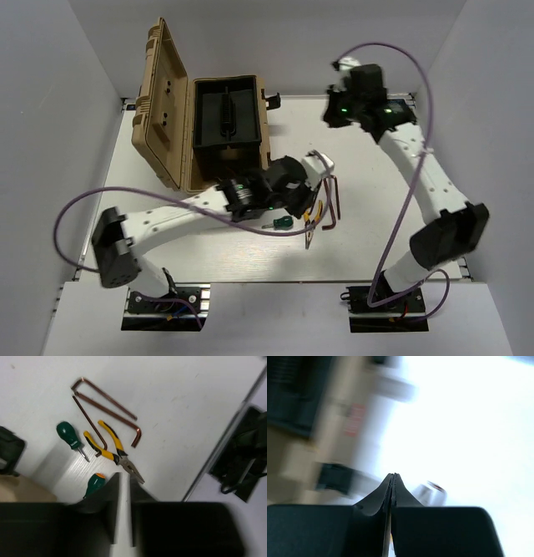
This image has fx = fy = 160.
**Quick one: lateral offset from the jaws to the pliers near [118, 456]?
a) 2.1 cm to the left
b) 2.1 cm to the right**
a) 2.1 cm to the left

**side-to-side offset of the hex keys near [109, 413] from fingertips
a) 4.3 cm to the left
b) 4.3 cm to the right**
a) 4.3 cm to the left

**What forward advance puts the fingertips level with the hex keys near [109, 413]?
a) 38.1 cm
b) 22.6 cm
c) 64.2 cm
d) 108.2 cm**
b) 22.6 cm

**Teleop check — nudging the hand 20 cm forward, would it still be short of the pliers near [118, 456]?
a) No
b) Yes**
a) No

